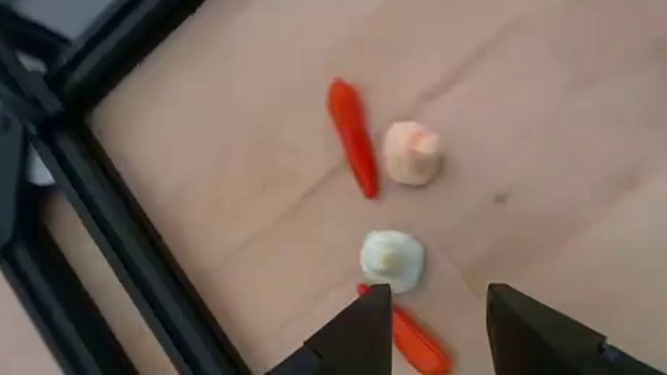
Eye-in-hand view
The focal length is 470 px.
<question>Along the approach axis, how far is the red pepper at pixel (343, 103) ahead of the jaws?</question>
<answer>Along where the gripper points, the separation between its tips and the red pepper at pixel (343, 103) is 12.6 centimetres.</answer>
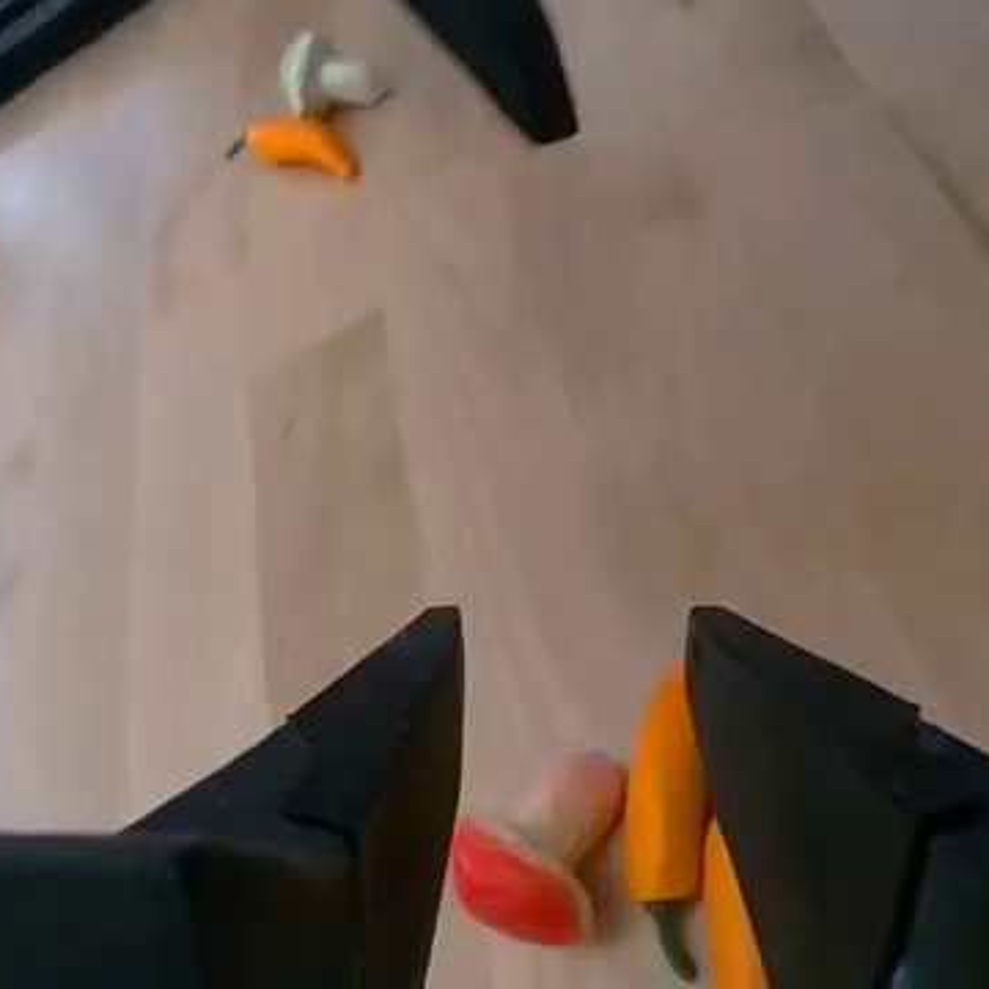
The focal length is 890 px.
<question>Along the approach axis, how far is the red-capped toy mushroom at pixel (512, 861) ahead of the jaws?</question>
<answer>Along where the gripper points, the separation between its tips and the red-capped toy mushroom at pixel (512, 861) is 2.1 centimetres.</answer>
